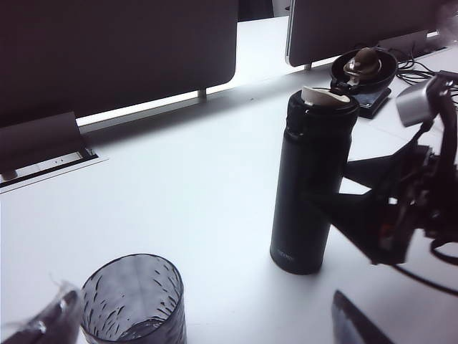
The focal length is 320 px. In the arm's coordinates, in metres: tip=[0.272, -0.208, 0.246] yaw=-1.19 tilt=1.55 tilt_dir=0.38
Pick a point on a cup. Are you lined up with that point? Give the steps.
Cup: pixel (134, 302)
Going straight down, the gripper lands: below the picture
Error right in the picture ≈ -0.091 m
Error up in the picture ≈ 0.138 m
Picture right, in the arm's axes = (cos(yaw), sin(yaw)) = (cos(-1.19), sin(-1.19)) = (0.372, -0.928)
Picture up, in the arm's axes = (-sin(yaw), cos(yaw)) = (0.928, 0.372)
Move = error right × picture right + error up × picture up = -0.091 × (0.372, -0.928) + 0.138 × (0.928, 0.372) = (0.094, 0.136) m
Goal = tip + move = (0.272, -0.208) + (0.094, 0.136) = (0.366, -0.072) m
Length of the move = √(0.094² + 0.136²) = 0.165 m
Lined up (within 0.02 m)? 0.165 ≥ 0.02, so no
